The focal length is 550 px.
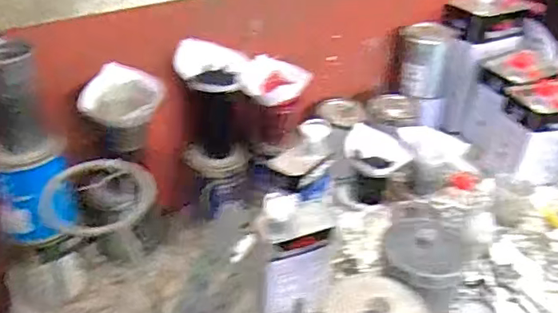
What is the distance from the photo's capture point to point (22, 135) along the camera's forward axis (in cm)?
75.8

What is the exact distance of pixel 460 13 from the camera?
1167 millimetres

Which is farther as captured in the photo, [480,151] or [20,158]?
[480,151]

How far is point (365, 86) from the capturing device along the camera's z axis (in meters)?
1.18

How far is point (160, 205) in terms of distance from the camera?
950mm

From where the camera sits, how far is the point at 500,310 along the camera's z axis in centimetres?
85.3

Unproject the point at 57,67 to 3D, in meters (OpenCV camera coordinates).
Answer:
(-0.305, -0.123, 0.762)

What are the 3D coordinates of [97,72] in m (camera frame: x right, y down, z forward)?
(-0.263, -0.122, 0.803)

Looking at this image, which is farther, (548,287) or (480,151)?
(480,151)

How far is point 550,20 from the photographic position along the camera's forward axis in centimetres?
121.7

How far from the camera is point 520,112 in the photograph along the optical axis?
3.522ft

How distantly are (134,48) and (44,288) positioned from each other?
389mm

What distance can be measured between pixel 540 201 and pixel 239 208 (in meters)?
0.59

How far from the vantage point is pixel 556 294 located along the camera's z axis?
2.943 ft

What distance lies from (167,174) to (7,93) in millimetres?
300

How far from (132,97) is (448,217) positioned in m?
0.62

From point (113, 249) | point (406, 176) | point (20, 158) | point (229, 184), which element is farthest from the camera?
point (406, 176)

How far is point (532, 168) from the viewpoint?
107.8cm

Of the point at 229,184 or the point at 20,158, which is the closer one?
the point at 20,158

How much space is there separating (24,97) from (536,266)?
2.742 ft

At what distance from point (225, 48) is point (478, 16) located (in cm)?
56.8

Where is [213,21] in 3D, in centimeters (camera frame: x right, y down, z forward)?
(-10.8, -22.2, 90.6)

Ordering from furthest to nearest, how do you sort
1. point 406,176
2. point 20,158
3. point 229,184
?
point 406,176 > point 229,184 > point 20,158
